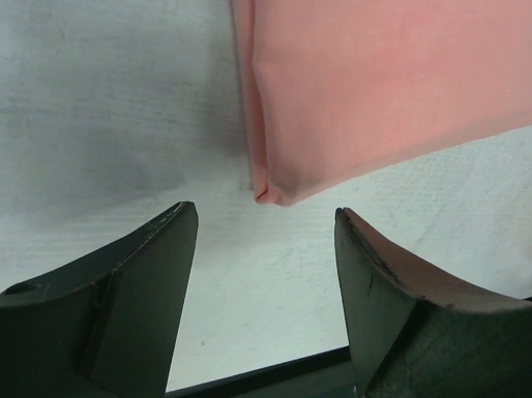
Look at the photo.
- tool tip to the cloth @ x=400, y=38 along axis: 0.058 meters
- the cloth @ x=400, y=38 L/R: Right
